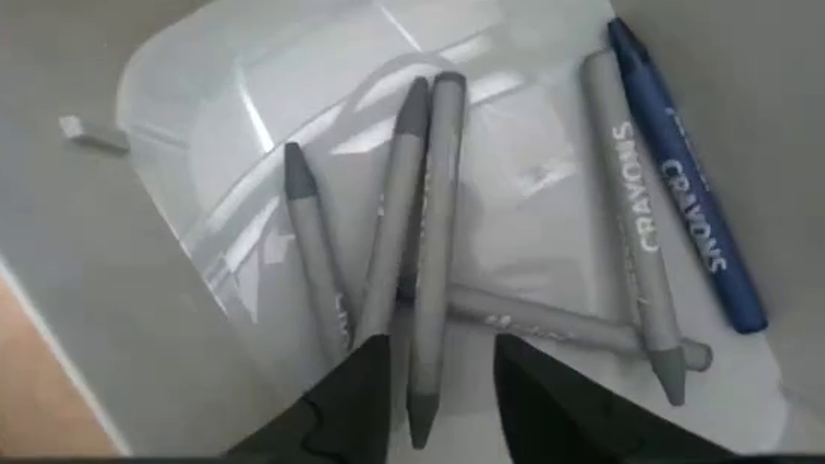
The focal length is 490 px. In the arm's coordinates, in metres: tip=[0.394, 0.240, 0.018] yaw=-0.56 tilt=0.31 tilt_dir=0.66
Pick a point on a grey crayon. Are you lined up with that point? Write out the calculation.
Grey crayon: pixel (429, 256)
Going straight down, the gripper lands at: (444, 359)
Offset right in the image ≈ -0.003 m
Offset up in the image ≈ 0.023 m
Image right, in the arm's axes = (cos(yaw), sin(yaw)) = (cos(-0.56), sin(-0.56)) = (0.847, -0.531)
Image up, in the arm's axes = (-sin(yaw), cos(yaw)) = (0.531, 0.847)
Move = offset right * image right + offset up * image up = -0.003 * (0.847, -0.531) + 0.023 * (0.531, 0.847) = (0.010, 0.021) m
Target = tip + move = (0.394, 0.240) + (0.010, 0.021) = (0.404, 0.261) m
Length of the move = sqrt(0.010^2 + 0.021^2) = 0.023 m
Lined up (within 0.02 m)? 0.023 >= 0.02, so no
